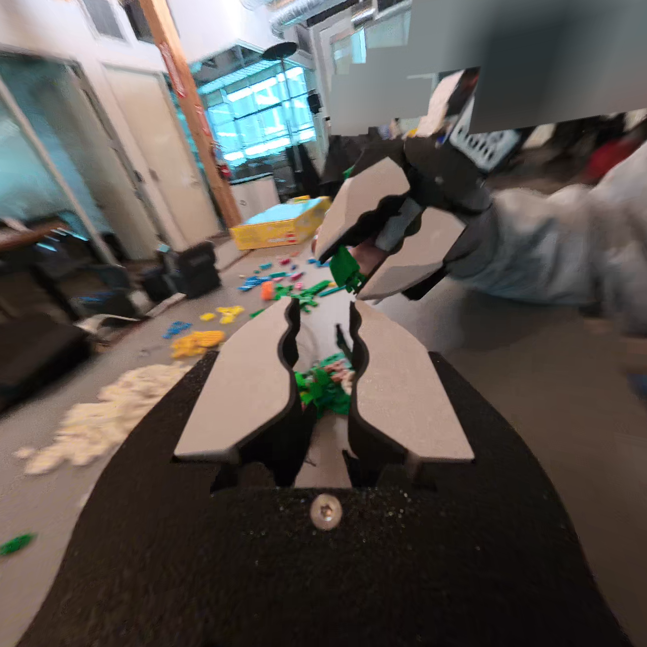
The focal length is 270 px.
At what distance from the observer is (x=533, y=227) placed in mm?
236

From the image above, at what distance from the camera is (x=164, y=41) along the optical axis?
2.788 metres

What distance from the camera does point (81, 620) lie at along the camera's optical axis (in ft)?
0.124

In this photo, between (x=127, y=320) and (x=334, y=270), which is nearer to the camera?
(x=334, y=270)

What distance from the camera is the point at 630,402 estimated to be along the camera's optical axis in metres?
0.180

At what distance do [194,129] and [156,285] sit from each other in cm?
369.3

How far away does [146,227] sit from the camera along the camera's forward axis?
4.195 m

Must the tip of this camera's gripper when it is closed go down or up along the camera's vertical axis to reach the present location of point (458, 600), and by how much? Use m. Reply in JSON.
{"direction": "down", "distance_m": 0.051}

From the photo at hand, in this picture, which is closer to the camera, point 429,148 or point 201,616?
point 201,616

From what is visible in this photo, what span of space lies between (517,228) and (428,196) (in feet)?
0.374

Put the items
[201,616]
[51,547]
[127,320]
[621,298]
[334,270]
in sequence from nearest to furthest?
[201,616]
[334,270]
[51,547]
[621,298]
[127,320]

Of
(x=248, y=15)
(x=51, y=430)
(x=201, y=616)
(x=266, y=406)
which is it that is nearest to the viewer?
(x=201, y=616)

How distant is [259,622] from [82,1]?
567.3 cm

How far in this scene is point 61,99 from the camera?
328.7cm

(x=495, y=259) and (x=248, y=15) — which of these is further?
(x=248, y=15)

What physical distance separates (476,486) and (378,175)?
16.7cm

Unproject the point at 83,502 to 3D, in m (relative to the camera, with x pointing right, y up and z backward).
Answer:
(-0.175, -0.130, -0.198)

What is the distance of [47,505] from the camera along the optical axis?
0.201 m

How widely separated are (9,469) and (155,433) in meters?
0.307

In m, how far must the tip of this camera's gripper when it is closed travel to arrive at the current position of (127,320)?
0.470

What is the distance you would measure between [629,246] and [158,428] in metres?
0.353

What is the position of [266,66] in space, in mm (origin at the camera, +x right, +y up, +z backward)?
(-1007, 4564, -4816)

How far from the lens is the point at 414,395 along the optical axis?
0.255ft

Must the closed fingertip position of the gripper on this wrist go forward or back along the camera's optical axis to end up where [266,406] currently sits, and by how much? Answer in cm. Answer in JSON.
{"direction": "back", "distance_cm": 7.0}

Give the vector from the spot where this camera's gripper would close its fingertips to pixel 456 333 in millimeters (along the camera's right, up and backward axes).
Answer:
(134, -20, -130)

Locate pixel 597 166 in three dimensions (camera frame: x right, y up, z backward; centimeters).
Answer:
(292.4, 167.3, -289.5)

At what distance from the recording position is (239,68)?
15.114ft
